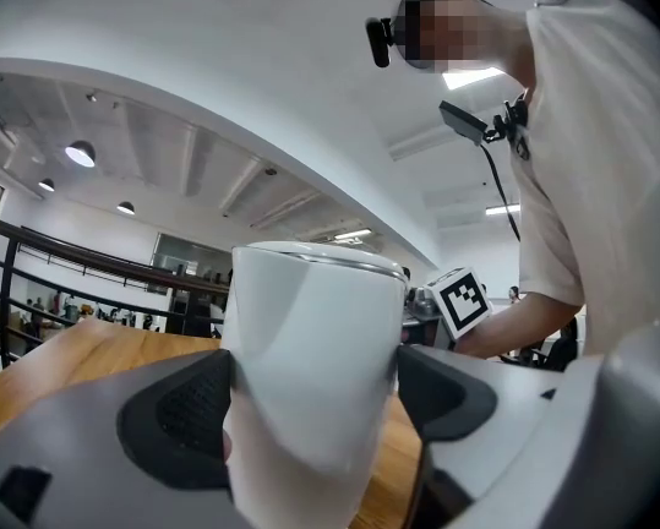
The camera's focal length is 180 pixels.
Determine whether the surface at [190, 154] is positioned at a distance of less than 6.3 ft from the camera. no
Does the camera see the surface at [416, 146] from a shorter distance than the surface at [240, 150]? yes
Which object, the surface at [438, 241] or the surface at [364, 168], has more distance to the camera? the surface at [438, 241]
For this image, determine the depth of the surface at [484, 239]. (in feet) 12.5 ft
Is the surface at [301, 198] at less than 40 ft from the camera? yes
